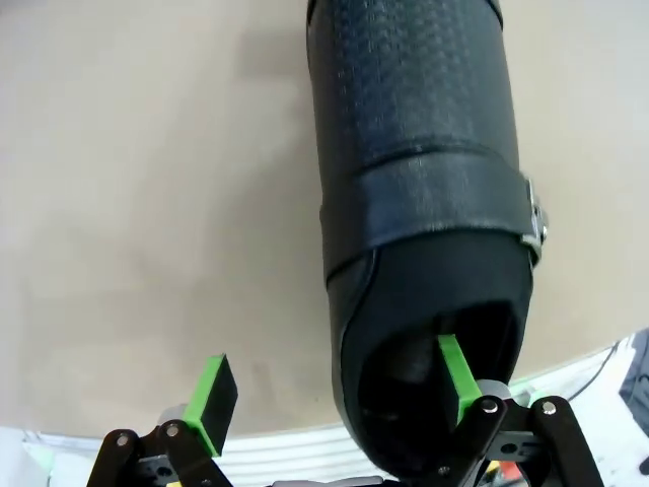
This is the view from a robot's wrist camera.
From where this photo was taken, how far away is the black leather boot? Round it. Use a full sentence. From the lens, the black leather boot is about 10cm away.
